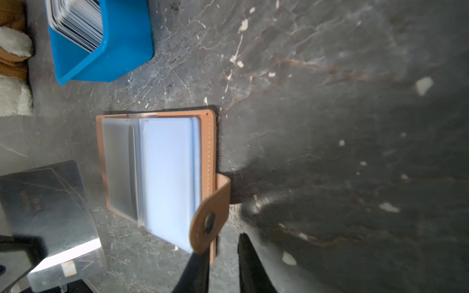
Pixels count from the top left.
Sweeping across the picture rightward, which of the strap near (210, 220) or the black credit card near (48, 200) gets touched last?
(1) the black credit card (2) the strap
=> (2) the strap
For the black credit card near (48, 200) to stay on its side of the gripper but get farther away, must it move left or right in the camera's view?
(1) right (2) left
=> (2) left
